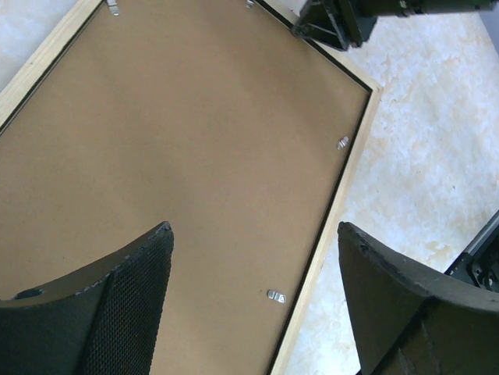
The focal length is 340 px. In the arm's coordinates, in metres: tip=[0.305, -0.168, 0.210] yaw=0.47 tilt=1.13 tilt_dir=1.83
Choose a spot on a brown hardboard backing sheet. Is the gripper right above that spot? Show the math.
Brown hardboard backing sheet: pixel (185, 120)
Going straight down, the gripper lands at: (174, 248)
Gap right in the image ~ 0.003 m
Gap up in the image ~ 0.128 m
Image right, in the arm's axes = (cos(yaw), sin(yaw)) = (cos(0.47), sin(0.47)) = (0.892, 0.453)
Image up, in the arm's axes = (-sin(yaw), cos(yaw)) = (-0.453, 0.892)
Move = gap right * image right + gap up * image up = 0.003 * (0.892, 0.453) + 0.128 * (-0.453, 0.892) = (-0.055, 0.116) m
Goal = tip + move = (0.305, -0.168) + (-0.055, 0.116) = (0.250, -0.052) m
Distance to move = sqrt((-0.055)**2 + 0.116**2) = 0.128 m
Lined up (within 0.02 m)? 0.128 >= 0.02, so no
